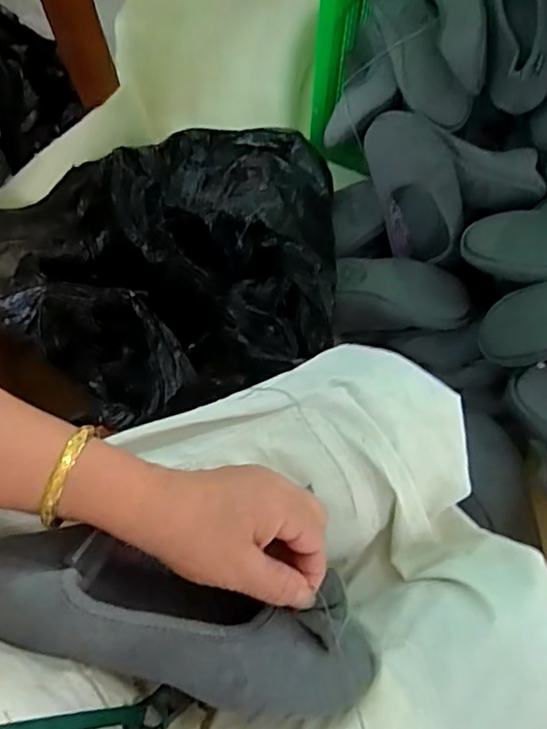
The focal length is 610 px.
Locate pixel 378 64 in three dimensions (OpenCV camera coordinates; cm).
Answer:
(13.7, -39.3, 81.4)

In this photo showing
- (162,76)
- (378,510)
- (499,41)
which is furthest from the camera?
(162,76)

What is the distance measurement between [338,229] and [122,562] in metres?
0.58

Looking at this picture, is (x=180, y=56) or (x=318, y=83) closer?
(x=318, y=83)

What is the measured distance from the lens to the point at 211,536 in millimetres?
318

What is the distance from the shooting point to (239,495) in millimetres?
327

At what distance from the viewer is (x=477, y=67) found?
75.1 centimetres

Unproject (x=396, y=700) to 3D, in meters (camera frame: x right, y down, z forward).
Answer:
(0.074, 0.202, 0.357)

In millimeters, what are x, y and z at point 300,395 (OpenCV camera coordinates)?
(19, 22, 421)

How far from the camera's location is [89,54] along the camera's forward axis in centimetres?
72.3

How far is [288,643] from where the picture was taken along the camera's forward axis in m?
0.35

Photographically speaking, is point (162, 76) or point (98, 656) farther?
point (162, 76)

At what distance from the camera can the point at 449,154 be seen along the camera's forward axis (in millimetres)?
784

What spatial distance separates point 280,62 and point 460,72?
419 millimetres

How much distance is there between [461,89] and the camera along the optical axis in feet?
2.59

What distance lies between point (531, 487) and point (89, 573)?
0.68 m

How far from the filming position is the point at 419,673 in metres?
0.37

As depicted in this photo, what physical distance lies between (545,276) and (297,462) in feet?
1.53

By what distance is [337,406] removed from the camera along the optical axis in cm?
41.8

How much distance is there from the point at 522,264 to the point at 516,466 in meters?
0.28

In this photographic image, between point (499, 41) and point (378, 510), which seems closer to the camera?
point (378, 510)

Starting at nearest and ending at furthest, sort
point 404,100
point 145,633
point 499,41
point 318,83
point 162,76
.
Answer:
1. point 145,633
2. point 499,41
3. point 404,100
4. point 318,83
5. point 162,76

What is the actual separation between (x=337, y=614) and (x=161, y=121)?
93.5cm
